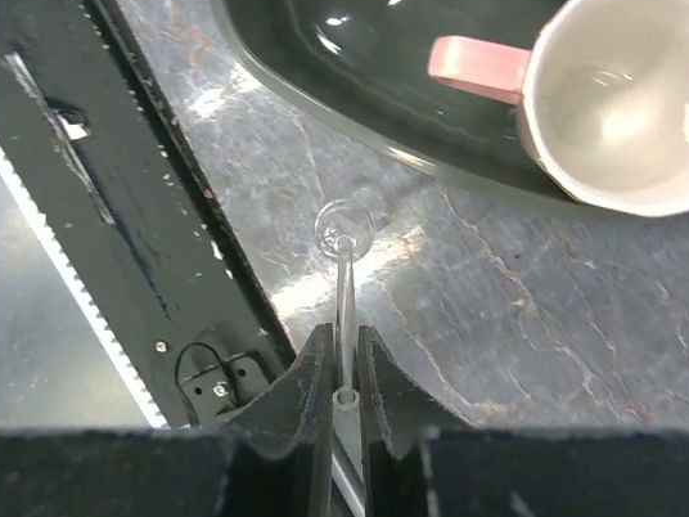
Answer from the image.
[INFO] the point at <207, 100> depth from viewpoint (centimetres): 32.1
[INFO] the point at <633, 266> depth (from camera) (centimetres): 28.1
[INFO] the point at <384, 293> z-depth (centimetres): 32.2
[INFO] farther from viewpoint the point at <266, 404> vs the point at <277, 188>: point at <277, 188>
